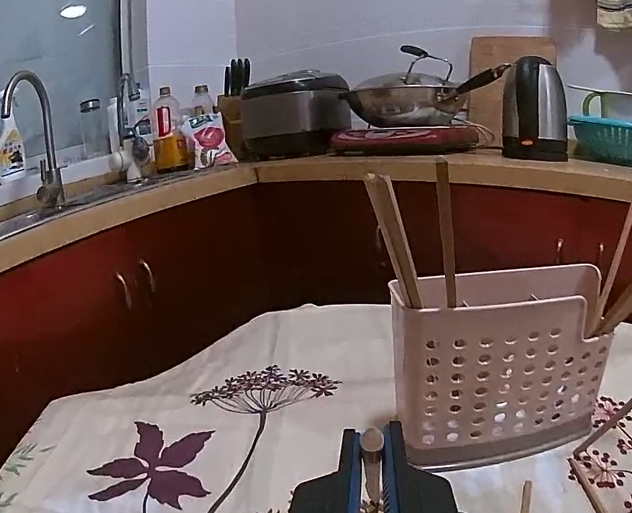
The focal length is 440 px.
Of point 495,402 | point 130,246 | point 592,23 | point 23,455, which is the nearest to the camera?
point 495,402

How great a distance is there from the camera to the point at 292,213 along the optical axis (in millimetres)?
1021

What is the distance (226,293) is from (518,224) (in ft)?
2.091

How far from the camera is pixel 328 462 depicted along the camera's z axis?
1.119ft

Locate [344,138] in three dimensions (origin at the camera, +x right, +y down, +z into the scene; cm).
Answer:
(6.1, -28.3, 102.4)

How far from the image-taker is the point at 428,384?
0.292m

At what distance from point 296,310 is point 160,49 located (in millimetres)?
1197

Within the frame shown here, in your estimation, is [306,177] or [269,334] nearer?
[269,334]

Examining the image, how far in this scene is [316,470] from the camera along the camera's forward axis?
0.331 metres

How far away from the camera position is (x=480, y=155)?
89.3 centimetres

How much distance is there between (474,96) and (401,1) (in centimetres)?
42.8

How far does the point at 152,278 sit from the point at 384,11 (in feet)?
3.647

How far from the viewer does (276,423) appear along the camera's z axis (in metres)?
0.397

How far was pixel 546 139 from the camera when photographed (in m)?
0.792

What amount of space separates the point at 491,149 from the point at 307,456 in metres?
0.995

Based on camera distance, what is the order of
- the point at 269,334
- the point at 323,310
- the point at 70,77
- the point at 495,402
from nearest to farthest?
the point at 495,402 < the point at 269,334 < the point at 323,310 < the point at 70,77

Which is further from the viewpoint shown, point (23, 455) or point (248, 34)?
point (248, 34)

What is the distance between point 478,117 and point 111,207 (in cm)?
98.7

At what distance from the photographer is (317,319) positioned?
0.653 metres

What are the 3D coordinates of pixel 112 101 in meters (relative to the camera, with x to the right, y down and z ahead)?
(-0.652, -0.513, 1.243)

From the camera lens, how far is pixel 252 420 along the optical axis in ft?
1.328

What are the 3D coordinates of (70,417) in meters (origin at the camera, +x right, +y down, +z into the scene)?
(-0.295, 0.173, 0.435)

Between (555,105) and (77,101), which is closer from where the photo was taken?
(555,105)
